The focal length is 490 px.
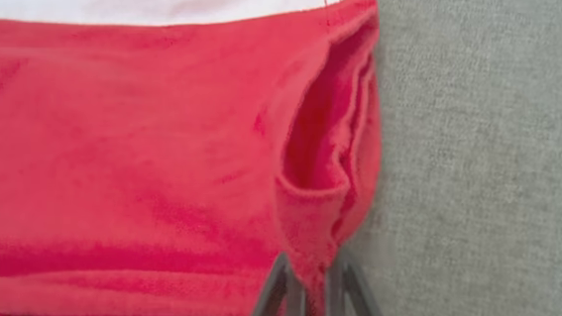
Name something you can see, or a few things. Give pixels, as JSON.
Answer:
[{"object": "leg hem", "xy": [343, 143]}]

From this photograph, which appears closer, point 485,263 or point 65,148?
point 485,263

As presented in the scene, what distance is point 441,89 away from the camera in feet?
0.505

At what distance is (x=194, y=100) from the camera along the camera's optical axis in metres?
0.153

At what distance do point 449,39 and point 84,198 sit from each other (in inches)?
5.01

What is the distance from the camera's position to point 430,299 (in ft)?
0.373

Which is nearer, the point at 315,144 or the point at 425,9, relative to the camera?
the point at 315,144

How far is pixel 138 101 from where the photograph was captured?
15.6 centimetres

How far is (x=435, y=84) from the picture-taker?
156mm

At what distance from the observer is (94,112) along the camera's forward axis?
155 mm

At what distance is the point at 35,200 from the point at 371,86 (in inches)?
4.01

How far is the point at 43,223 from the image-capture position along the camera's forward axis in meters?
0.135

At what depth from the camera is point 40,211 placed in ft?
0.452

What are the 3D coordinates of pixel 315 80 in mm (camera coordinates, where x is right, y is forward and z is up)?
(10, 143, 22)

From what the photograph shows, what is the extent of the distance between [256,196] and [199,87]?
0.049 metres

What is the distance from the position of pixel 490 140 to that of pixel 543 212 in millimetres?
27

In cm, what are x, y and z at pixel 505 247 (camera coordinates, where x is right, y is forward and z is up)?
(5.7, 11.7, -2.3)
